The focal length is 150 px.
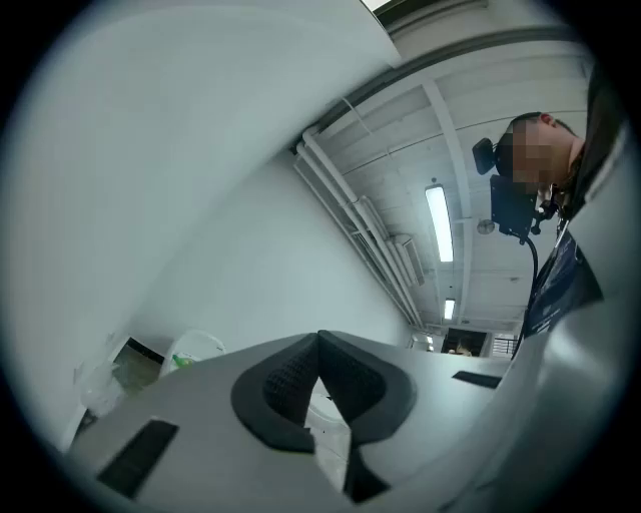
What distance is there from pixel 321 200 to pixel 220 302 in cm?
229.3

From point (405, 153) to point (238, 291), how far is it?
9.520 ft

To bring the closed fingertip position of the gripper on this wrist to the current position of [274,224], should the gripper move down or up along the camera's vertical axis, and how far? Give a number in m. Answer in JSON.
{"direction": "up", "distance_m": 0.524}

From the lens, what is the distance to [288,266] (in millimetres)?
2210

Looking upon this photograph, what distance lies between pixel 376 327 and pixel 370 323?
38.8 cm

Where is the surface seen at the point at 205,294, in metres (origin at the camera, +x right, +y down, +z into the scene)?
(-1.313, 0.413, 1.431)

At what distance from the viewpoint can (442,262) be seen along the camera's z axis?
114.79 inches

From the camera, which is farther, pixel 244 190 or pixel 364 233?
pixel 364 233

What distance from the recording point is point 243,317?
1704 millimetres

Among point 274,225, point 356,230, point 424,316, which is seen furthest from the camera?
point 424,316

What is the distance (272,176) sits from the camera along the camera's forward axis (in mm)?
2084

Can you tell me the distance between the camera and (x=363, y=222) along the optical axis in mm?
2779

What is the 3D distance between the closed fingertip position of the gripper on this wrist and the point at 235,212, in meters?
2.047

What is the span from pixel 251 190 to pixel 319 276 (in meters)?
1.715

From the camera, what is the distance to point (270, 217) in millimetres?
2050

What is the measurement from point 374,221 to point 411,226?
0.818 meters

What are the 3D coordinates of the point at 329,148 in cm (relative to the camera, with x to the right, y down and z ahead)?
(11.1, -184.1, 222.9)

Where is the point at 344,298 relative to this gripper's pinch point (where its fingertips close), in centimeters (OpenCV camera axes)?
(43.2, 77.4, 288.6)

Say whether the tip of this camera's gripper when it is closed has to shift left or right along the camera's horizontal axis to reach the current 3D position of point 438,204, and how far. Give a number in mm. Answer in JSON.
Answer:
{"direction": "right", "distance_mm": 1601}

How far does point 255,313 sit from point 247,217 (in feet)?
4.107

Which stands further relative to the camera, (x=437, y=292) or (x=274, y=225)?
(x=437, y=292)

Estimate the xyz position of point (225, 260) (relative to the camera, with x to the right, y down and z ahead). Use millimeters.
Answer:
(-1148, 30, 1618)

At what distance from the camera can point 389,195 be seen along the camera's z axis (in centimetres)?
244.7

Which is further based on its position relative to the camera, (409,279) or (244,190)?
(409,279)

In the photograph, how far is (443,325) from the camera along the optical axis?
5.028m

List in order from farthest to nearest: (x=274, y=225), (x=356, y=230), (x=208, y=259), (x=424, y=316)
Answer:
(x=424, y=316) > (x=356, y=230) > (x=274, y=225) > (x=208, y=259)

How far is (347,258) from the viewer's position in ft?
10.245
